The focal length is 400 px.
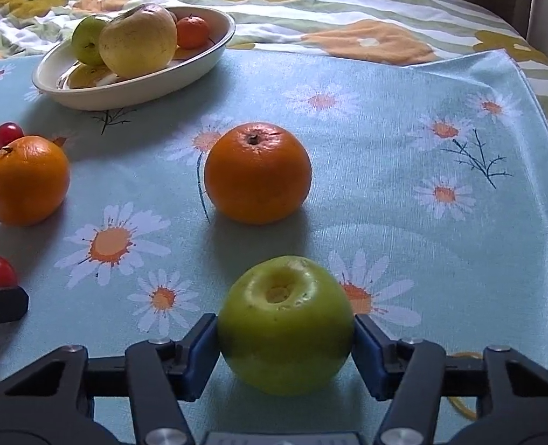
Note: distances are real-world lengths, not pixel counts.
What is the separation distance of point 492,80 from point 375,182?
0.680ft

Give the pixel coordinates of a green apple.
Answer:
[286,324]

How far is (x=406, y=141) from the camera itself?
0.883 ft

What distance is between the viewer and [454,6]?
40.44 inches

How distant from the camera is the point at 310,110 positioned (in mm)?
298

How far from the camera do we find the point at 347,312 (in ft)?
0.41

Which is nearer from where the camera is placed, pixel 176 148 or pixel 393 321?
pixel 393 321

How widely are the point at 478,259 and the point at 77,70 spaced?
39.6 cm

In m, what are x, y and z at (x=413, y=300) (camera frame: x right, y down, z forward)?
(0.067, 0.038, 0.185)

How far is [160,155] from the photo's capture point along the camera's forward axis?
26.7 cm

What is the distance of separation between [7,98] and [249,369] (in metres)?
0.41

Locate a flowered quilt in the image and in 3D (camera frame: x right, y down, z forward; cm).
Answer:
(331, 4), at (15.2, -58.3, 95.5)

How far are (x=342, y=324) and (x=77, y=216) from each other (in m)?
0.19

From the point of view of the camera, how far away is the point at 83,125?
301 mm

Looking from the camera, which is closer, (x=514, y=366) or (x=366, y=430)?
(x=514, y=366)

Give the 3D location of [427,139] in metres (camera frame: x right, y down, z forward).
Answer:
(0.110, -0.060, 0.271)

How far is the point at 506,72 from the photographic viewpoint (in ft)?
1.06

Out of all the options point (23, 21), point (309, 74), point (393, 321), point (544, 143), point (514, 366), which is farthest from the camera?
point (23, 21)

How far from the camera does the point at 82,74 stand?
35.6cm

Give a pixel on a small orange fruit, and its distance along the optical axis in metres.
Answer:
(191,30), 0.359 metres
